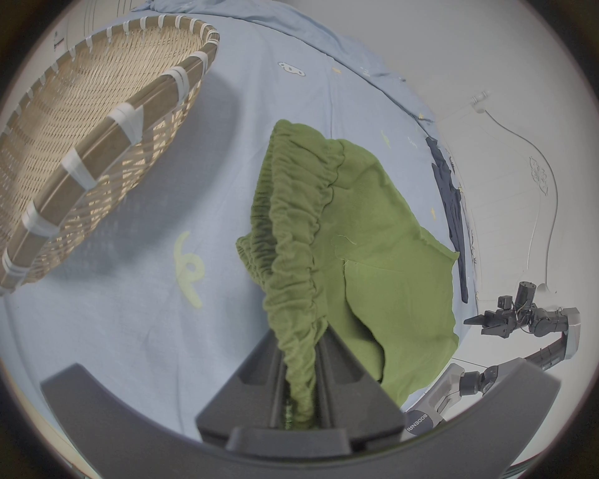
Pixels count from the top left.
1. If I drew a straight line from the spot at pixel (184, 219) to the spot at pixel (228, 251), how long would it be? Give it in cm.
4.2
2. How far apart are the spot at pixel (241, 347) and the spot at pixel (206, 296) in real space, point to point? Give it in cm.
4.7
3. What's the camera depth reading for the spot at pixel (292, 112)? Give it in cm.
17.3
4. How far back from the lens is the spot at pixel (435, 142)? Give it in cm.
58.2
5. How distant is the spot at pixel (292, 112) from the spot at pixel (435, 142)? Give it in cm.
87.3
